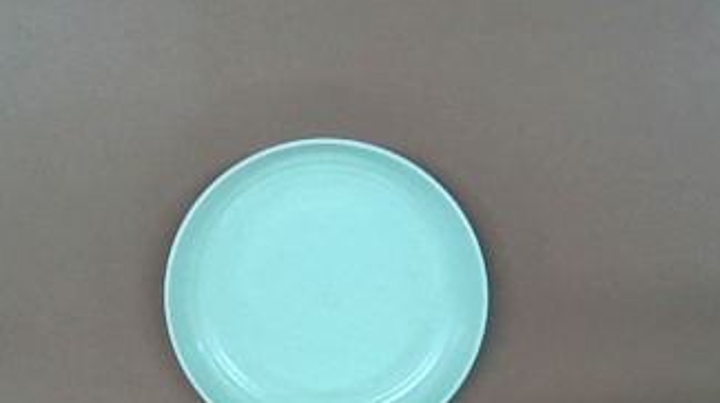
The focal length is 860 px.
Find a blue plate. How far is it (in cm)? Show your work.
Position in the image: (324, 280)
Edges: (165, 296), (486, 296)
Apparent size = 486 - 165 = 321 px
Physical size ≈ 19.8 cm
Distance = focal length · physical size / apparent size = 860 · 19.8 / 321 = 53.0 cm
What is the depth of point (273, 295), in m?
0.546
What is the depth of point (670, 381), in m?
0.556
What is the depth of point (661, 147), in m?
0.529
